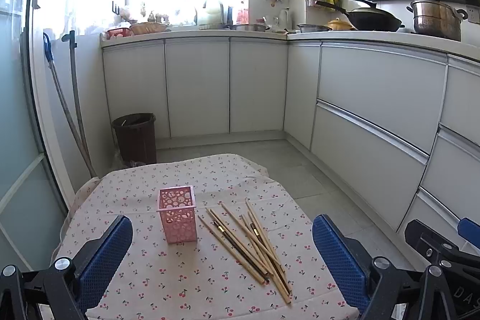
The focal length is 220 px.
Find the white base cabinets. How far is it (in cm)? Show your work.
Position in the image: (197, 87)
Edges: (166, 88), (229, 86)
Size in pixels = sqrt((229 - 166)^2 + (88 - 86)^2) = 63 px
Actual size: about 40.2 cm
Depth = focal length * actual size / size in pixels = 220 * 40.2 / 63 = 140.4 cm
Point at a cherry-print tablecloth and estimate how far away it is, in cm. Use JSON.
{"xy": [188, 298], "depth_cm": 32.7}
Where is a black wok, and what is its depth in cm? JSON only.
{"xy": [373, 18], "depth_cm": 78.5}
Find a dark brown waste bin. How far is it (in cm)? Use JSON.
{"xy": [135, 137], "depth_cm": 112.9}
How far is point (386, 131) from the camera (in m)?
0.675
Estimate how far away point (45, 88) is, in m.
0.432
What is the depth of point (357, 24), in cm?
90.6
